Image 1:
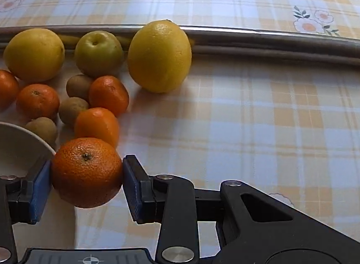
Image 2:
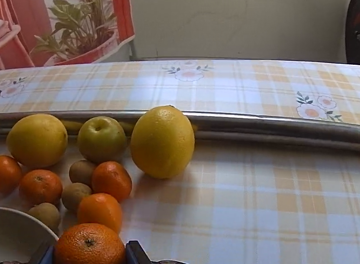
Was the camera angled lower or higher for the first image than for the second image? Lower.
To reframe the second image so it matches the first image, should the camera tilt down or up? Down.
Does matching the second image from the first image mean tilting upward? Yes.
